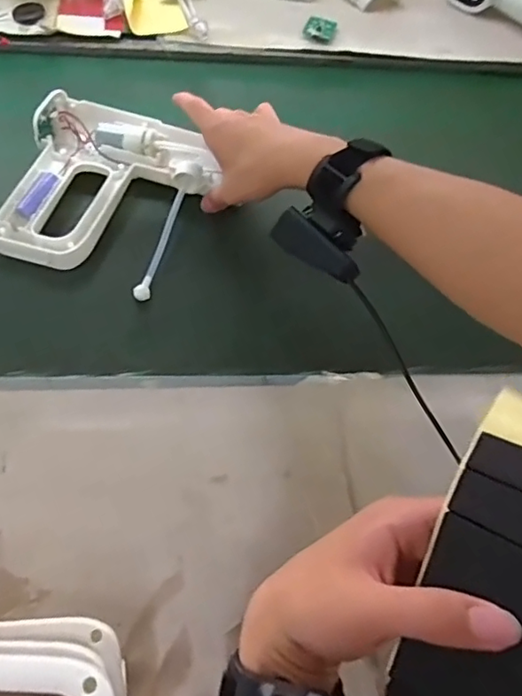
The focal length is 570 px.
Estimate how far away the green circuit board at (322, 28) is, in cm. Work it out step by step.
Endpoints: (304, 25), (336, 34)
Actual size ≈ 4.0 cm
Apparent size = √((336 − 304)² + (34 − 25)²) = 33 px
Distance = focal length × actual size / apparent size = 570 × 4.0 / 33 = 69.1 cm
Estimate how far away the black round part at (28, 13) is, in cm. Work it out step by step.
Endpoints: (11, 13), (45, 13)
Actual size ≈ 3.9 cm
Apparent size = 45 − 11 = 34 px
Distance = focal length × actual size / apparent size = 570 × 3.9 / 34 = 65.4 cm
